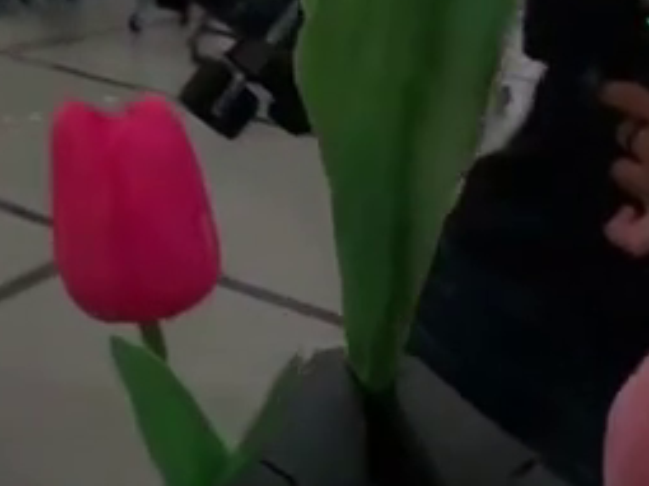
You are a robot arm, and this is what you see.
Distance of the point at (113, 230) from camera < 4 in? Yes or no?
no
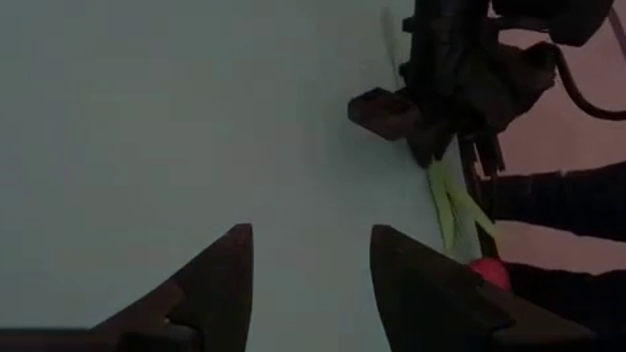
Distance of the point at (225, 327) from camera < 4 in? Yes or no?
yes
